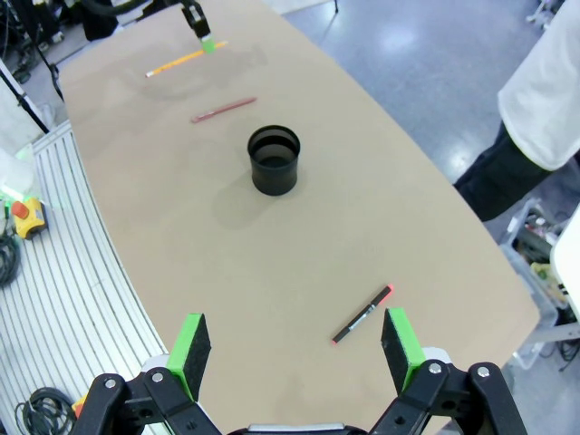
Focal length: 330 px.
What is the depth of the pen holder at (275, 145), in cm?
56.6
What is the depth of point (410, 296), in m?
0.526
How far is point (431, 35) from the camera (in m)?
2.170
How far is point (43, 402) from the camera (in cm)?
51.7
